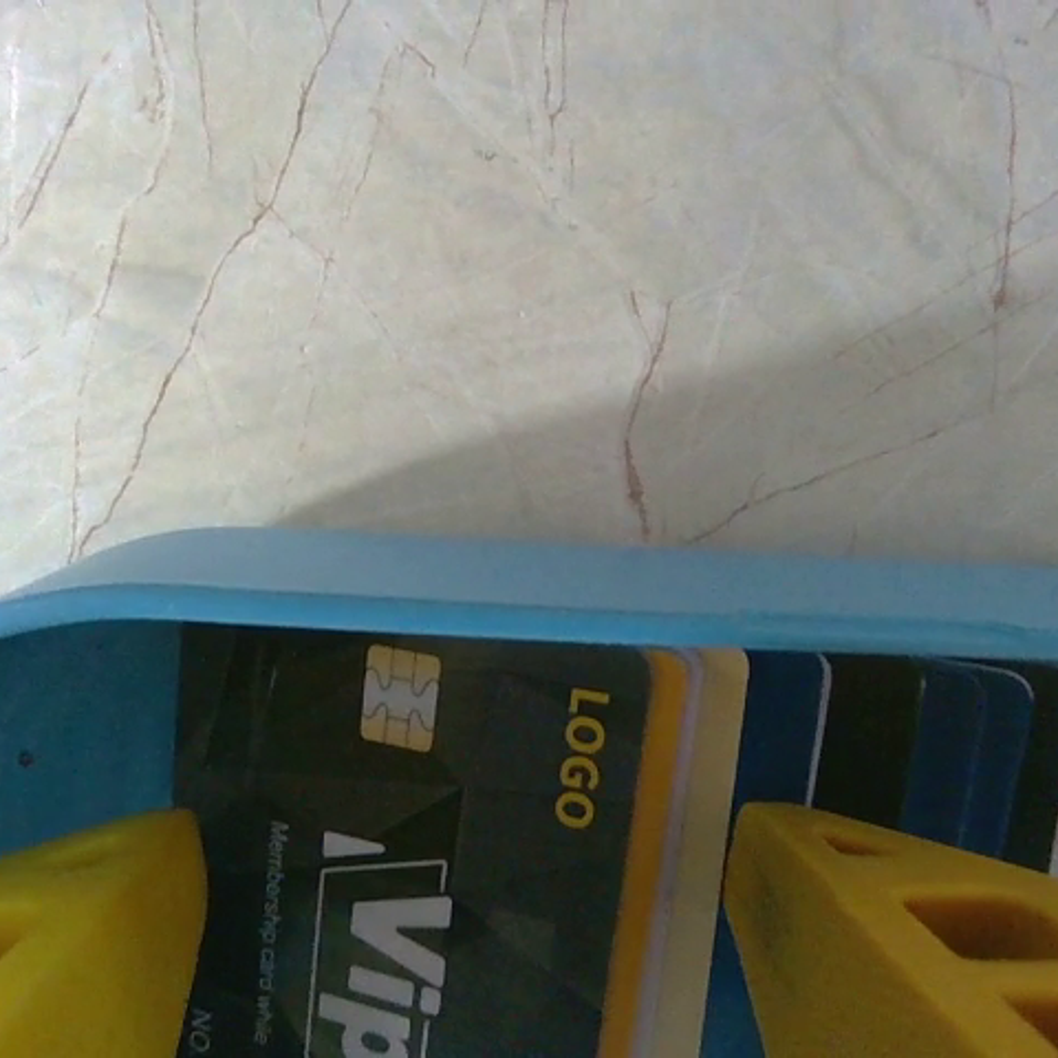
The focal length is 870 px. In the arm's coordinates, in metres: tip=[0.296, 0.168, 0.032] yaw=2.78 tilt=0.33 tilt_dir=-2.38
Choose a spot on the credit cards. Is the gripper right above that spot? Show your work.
Credit cards: at (486, 816)
Spot straight below the gripper: (468, 858)
Gap right in the image ≈ 0.001 m
Gap up in the image ≈ 0.005 m
Image right, in the arm's axes = (cos(yaw), sin(yaw)) = (cos(2.78), sin(2.78)) = (-0.935, 0.354)
Image up, in the arm's axes = (-sin(yaw), cos(yaw)) = (-0.354, -0.935)
Move = gap right × image right + gap up × image up = 0.001 × (-0.935, 0.354) + 0.005 × (-0.354, -0.935) = (-0.003, -0.004) m
Target = tip + move = (0.296, 0.168) + (-0.003, -0.004) = (0.293, 0.164) m
Length of the move = √((-0.003)² + (-0.004)²) = 0.005 m
Lined up (within 0.02 m)? 0.005 < 0.02, so yes
